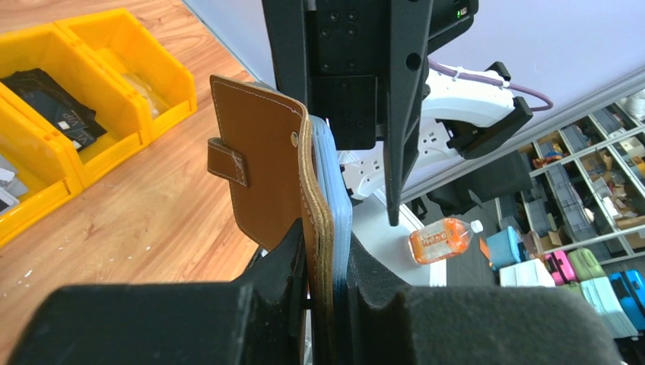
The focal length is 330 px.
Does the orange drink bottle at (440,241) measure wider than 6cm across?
yes

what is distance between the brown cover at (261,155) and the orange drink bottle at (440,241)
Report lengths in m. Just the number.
0.820

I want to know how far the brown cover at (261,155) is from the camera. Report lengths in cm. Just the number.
16.2

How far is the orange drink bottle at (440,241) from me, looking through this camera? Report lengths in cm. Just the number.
89.0

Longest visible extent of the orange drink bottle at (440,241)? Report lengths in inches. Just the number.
7.9

